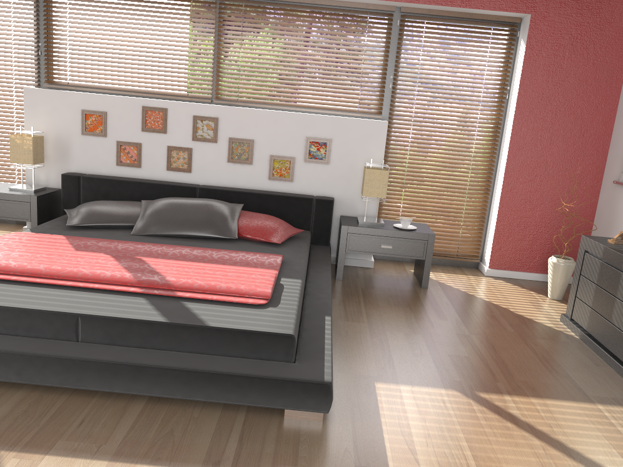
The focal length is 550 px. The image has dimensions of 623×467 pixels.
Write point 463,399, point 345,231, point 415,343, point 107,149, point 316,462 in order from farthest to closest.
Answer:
point 107,149, point 345,231, point 415,343, point 463,399, point 316,462

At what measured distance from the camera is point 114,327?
7.69 ft

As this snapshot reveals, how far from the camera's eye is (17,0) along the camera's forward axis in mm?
4581

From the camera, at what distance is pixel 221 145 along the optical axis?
14.6 feet

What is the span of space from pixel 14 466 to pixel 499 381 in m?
2.15

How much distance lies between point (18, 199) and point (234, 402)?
2833 millimetres

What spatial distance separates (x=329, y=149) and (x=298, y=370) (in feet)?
8.12

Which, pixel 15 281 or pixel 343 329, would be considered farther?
pixel 343 329

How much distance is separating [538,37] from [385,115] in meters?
1.30

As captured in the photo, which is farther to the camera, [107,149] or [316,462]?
[107,149]

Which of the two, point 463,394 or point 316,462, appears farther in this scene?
point 463,394

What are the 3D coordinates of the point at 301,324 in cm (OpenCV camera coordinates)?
(-5, 45, 278)

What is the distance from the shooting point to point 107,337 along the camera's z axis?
2354 millimetres

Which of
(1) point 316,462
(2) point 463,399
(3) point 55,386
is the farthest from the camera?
(2) point 463,399

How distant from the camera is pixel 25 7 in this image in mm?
4548

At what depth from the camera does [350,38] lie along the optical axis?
178 inches

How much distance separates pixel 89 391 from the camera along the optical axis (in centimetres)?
233

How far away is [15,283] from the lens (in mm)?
2624

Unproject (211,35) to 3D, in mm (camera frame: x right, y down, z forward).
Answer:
(-820, -1619, 4537)

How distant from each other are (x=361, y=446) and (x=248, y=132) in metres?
2.90

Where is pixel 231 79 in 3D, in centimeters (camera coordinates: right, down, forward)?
(-67, -130, 467)

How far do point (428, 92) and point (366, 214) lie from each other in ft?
3.79

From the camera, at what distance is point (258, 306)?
8.59 ft
